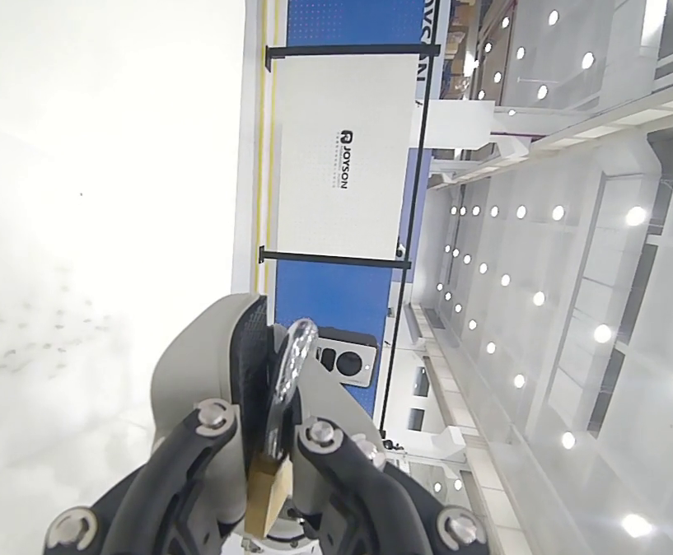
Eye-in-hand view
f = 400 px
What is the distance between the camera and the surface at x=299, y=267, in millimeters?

3357

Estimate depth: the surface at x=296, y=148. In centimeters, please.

316.7

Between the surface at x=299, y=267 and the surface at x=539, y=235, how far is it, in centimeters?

696.2

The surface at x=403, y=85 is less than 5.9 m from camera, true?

yes

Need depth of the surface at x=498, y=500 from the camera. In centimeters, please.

754.5

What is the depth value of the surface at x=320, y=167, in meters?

3.169

